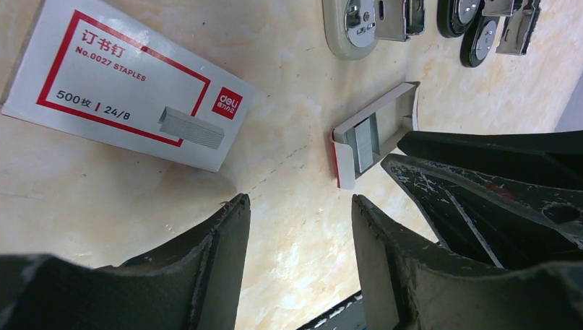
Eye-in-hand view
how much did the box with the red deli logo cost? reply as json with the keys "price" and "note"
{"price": null, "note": "can't tell what it cost from the photo"}
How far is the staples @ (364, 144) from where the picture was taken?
Roughly 7.5 inches.
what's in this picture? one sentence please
a black gripper is over a light wood-look surface with a white and red deli staples box, a strip of staples lying on it, a small open tray, and some black and metal items around the top and right.
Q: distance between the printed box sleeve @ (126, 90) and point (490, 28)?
Around 10.0 inches.
